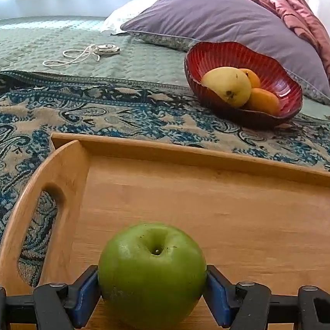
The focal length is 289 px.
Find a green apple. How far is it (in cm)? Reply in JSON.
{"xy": [152, 274], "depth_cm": 11.9}
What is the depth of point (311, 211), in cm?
26.7
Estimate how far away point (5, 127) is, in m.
0.303
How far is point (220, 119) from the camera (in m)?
0.415
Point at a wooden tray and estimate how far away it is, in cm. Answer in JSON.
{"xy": [233, 211], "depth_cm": 24.6}
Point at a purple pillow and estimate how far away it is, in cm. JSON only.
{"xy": [224, 19], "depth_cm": 71.5}
